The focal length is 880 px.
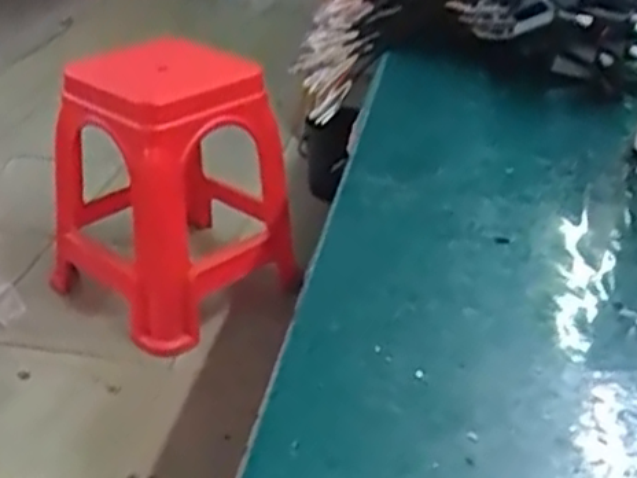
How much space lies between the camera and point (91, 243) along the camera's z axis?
162.2 cm

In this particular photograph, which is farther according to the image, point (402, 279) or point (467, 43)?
point (467, 43)

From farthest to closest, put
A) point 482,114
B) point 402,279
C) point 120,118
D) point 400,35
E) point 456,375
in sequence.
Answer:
1. point 120,118
2. point 400,35
3. point 482,114
4. point 402,279
5. point 456,375

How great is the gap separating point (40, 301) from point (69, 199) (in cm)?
20.6

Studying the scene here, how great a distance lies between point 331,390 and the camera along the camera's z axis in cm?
42.6

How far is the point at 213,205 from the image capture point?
1.85 m

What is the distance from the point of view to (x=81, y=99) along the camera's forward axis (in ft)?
4.87

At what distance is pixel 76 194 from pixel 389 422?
1.36m

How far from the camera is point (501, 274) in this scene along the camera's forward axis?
53.5 cm

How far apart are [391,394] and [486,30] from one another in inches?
19.04

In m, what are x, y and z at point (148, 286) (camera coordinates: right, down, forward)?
(-0.297, 0.083, 1.531)

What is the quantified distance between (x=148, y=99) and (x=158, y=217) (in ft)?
0.66

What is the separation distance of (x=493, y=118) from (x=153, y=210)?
0.79 meters

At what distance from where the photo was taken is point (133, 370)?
156.3cm

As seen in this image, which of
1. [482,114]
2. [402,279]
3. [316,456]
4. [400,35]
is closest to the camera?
[316,456]

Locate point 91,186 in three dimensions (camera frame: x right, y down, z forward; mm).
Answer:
(-482, -112, 1849)

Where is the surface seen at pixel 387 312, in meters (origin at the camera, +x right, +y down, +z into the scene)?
(0.039, 0.041, 0.497)

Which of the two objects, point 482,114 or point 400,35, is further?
point 400,35

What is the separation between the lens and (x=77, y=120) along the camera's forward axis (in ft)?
4.99

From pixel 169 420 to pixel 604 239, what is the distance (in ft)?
3.51

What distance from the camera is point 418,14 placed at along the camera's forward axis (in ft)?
2.97

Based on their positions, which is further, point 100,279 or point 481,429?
point 100,279

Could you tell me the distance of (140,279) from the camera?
1540mm
